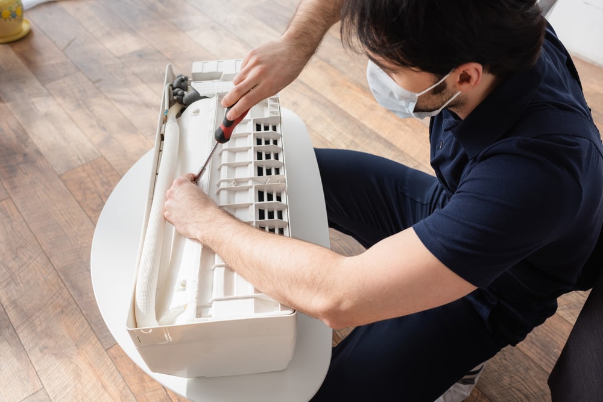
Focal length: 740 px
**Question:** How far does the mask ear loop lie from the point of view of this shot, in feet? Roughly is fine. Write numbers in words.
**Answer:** four feet

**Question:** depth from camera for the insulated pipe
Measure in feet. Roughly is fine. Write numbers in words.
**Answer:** five feet

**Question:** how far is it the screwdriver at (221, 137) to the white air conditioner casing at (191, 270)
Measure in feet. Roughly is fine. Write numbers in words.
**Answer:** one foot

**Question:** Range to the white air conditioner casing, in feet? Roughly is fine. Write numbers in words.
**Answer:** four feet

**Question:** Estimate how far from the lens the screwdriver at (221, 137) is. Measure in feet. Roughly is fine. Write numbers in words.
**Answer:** five feet

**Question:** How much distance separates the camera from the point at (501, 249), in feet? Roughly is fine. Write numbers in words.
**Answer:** four feet

